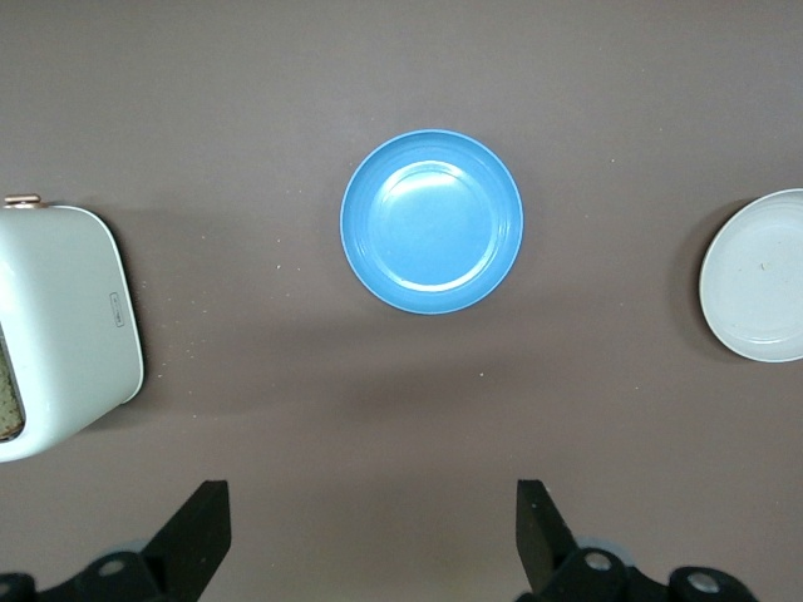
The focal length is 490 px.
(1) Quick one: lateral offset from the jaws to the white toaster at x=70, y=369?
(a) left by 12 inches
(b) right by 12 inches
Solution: a
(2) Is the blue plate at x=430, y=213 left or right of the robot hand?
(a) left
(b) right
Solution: b
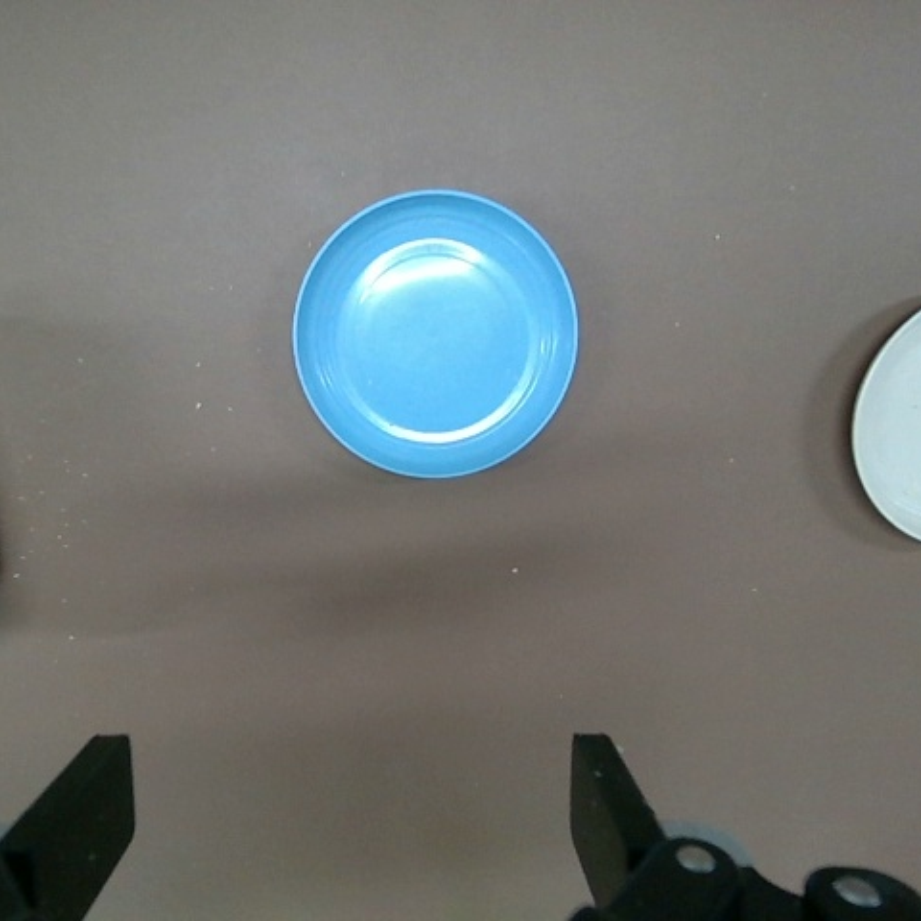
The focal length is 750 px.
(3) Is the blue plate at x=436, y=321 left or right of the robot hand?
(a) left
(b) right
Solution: b
